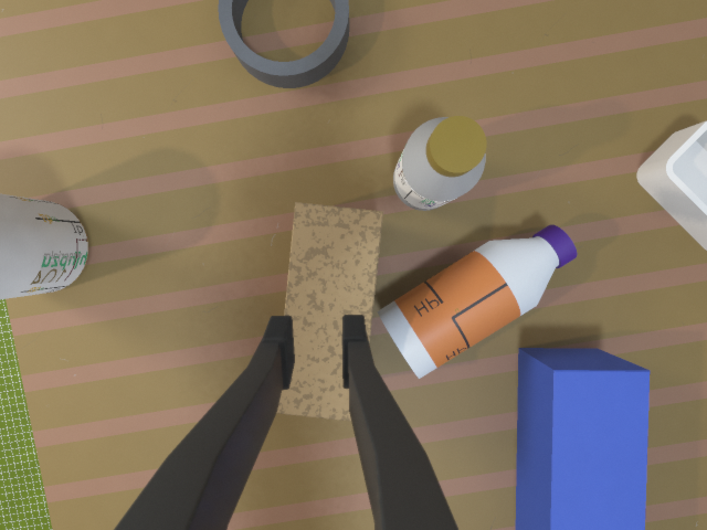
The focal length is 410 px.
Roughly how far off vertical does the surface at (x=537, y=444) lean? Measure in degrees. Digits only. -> 0
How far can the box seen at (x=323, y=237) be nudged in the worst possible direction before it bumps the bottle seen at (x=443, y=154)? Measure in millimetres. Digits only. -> 24
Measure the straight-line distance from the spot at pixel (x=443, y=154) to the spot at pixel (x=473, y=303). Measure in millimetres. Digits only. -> 106
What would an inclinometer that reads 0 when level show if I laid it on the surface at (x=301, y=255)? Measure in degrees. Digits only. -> 0
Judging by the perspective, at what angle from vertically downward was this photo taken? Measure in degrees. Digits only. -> 2
